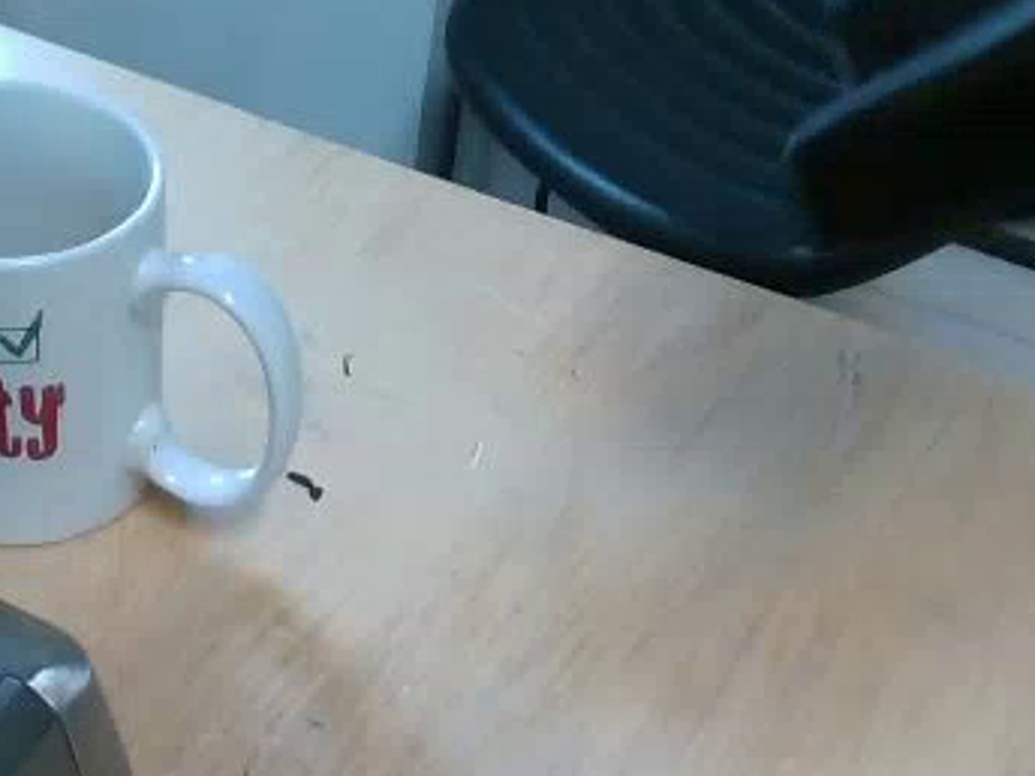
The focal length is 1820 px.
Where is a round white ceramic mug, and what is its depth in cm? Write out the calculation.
Pixel: (4, 218)
Opposite edges: (32, 83), (106, 522)
Size in pixels = √((106 - 32)² + (522 - 83)²) = 445 px
True size ≈ 11.6 cm
Depth = focal length × true size / size in pixels = 1820 × 11.6 / 445 = 47.4 cm
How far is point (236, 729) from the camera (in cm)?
44.9
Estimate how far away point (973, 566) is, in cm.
50.3
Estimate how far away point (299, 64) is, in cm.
131.3
